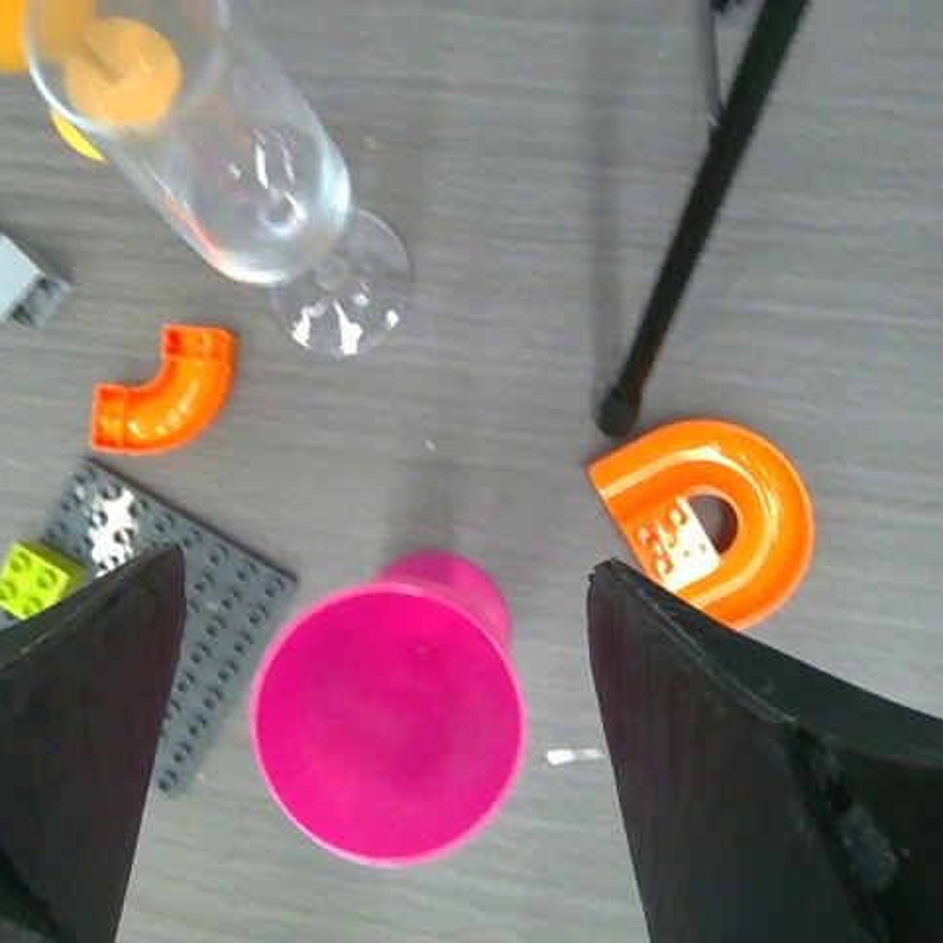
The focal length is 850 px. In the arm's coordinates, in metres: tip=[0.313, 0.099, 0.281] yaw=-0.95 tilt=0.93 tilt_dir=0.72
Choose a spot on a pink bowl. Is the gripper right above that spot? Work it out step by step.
Pink bowl: at (340, 672)
Going straight down, the gripper lands at: (463, 532)
Gap right in the picture ≈ -0.035 m
Gap up in the picture ≈ -0.045 m
Picture right, in the arm's axes = (cos(yaw), sin(yaw)) = (cos(-0.95), sin(-0.95)) = (0.582, -0.813)
Picture up, in the arm's axes = (-sin(yaw), cos(yaw)) = (0.813, 0.582)
Move = gap right × picture right + gap up × picture up = -0.035 × (0.582, -0.813) + (-0.045) × (0.813, 0.582) = (-0.057, 0.002) m
New position = tip + move = (0.313, 0.099) + (-0.057, 0.002) = (0.256, 0.101) m
Distance to move = √((-0.057)² + 0.002²) = 0.057 m
Lined up (within 0.02 m)? 0.057 ≥ 0.02, so no
